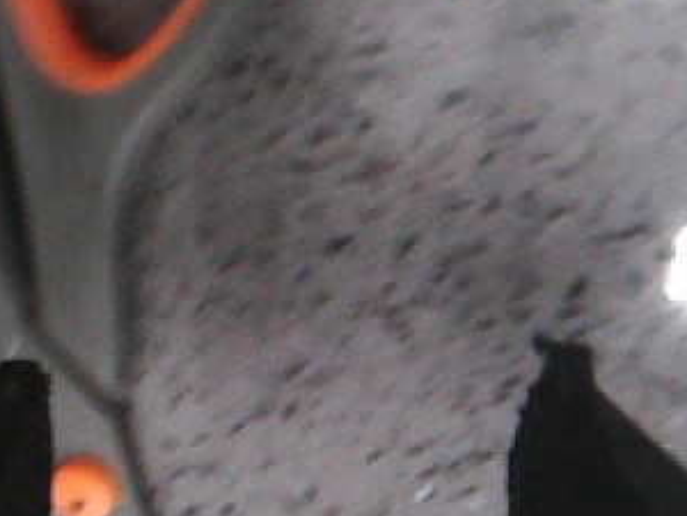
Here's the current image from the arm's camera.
1. Give me the range from the camera to point (182, 122).
1: 36 millimetres 2: 155 millimetres 3: 74 millimetres
2
2. Next: point (298, 324) or point (610, 494), which is closer to the camera?
1: point (298, 324) 2: point (610, 494)
2
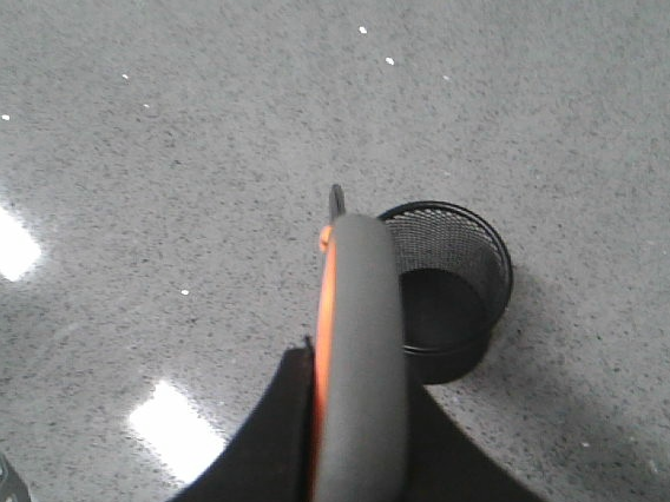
3. Give me the range from the camera to point (578, 199).
1: 424 millimetres 2: 859 millimetres 3: 1740 millimetres
1
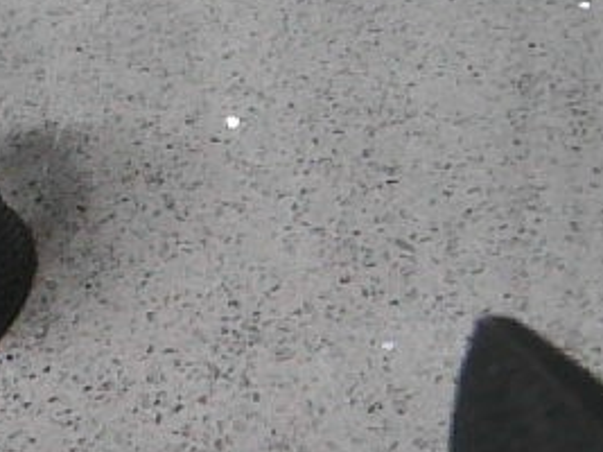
4. Give me the range from the camera to point (538, 394).
1: 33 millimetres 2: 57 millimetres 3: 99 millimetres
3
